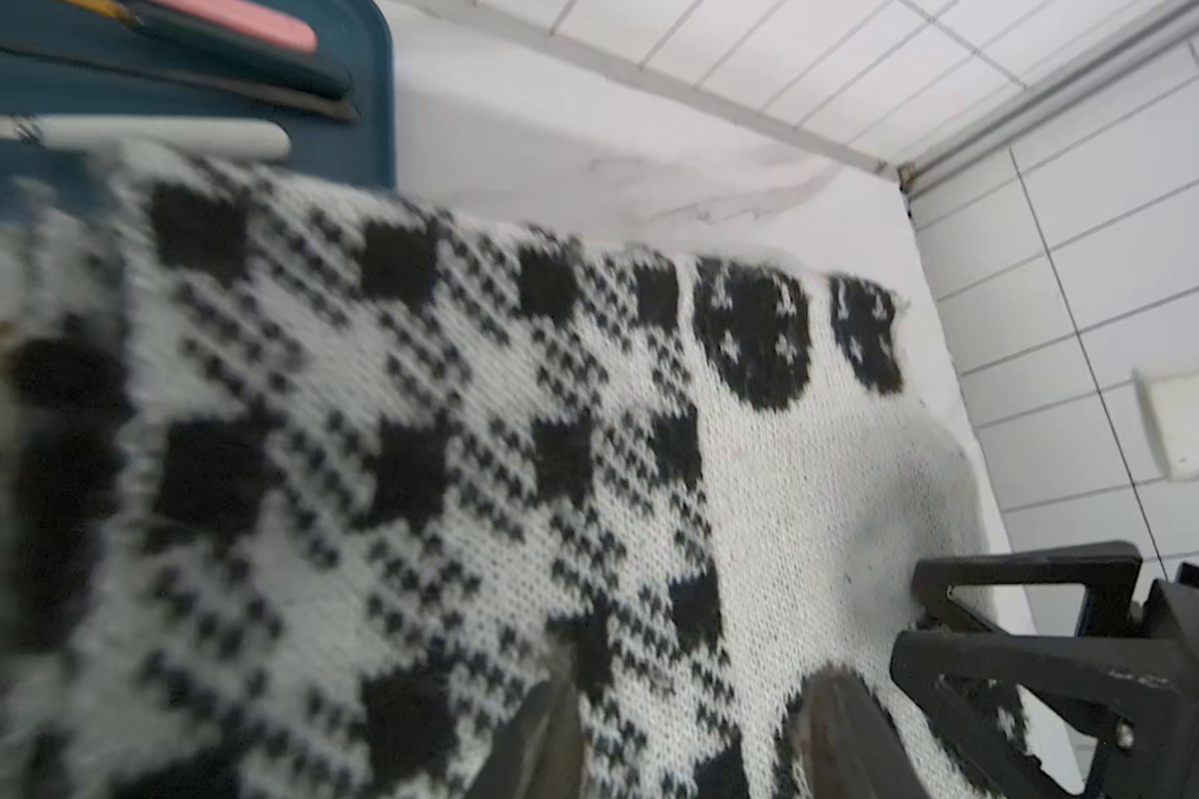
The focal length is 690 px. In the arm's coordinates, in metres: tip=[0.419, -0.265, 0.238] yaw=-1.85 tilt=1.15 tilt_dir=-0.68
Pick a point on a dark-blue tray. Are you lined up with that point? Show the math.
Dark-blue tray: pixel (342, 49)
Spot straight below the gripper: (435, 711)
Offset right in the picture ≈ -0.034 m
Offset up in the picture ≈ 0.287 m
Picture right, in the arm's axes = (cos(yaw), sin(yaw)) = (cos(-1.85), sin(-1.85)) = (-0.276, -0.961)
Picture up, in the arm's axes = (-sin(yaw), cos(yaw)) = (0.961, -0.276)
Move = offset right × picture right + offset up × picture up = -0.034 × (-0.276, -0.961) + 0.287 × (0.961, -0.276) = (0.285, -0.047) m
Goal = tip + move = (0.419, -0.265) + (0.285, -0.047) = (0.704, -0.312) m
Length of the move = √(0.285² + (-0.047)²) = 0.289 m
Lined up (within 0.02 m)? 0.289 ≥ 0.02, so no
